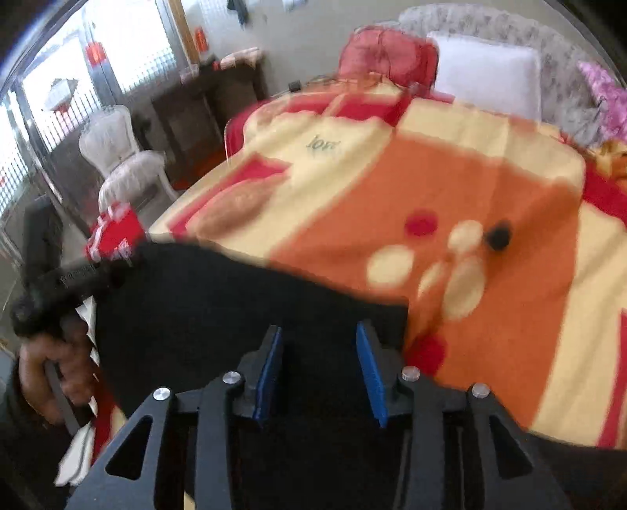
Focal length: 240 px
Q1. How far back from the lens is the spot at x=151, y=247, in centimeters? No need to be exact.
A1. It's roughly 19 centimeters from the lens.

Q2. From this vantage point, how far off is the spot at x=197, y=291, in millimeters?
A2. Looks like 149 millimeters.

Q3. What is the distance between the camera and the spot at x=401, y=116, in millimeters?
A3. About 232 millimeters.

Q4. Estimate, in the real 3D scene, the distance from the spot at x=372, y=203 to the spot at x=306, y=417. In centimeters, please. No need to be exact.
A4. My estimate is 16 centimeters.

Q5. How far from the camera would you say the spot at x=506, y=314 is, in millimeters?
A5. The depth is 109 millimeters.

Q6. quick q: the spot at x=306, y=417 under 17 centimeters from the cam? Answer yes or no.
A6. Yes

